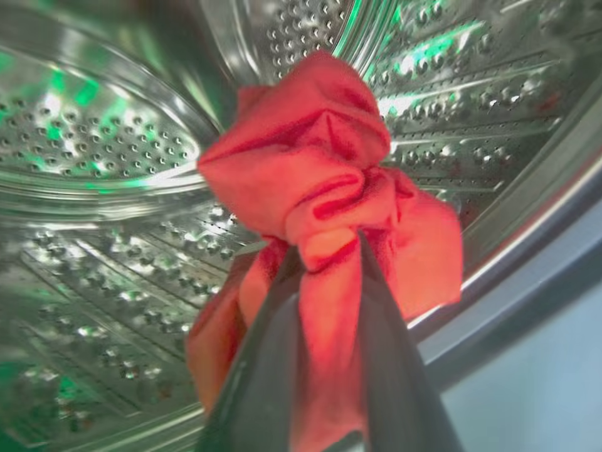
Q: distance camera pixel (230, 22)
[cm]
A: 30.6 cm.
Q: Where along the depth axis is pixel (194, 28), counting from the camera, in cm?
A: 30.1 cm.
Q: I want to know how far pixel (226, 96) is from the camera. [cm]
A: 35.5 cm.
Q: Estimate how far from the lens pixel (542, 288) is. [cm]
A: 14.2 cm.
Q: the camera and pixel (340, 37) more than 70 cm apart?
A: No.
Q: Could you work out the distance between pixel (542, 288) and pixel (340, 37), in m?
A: 0.322 m.
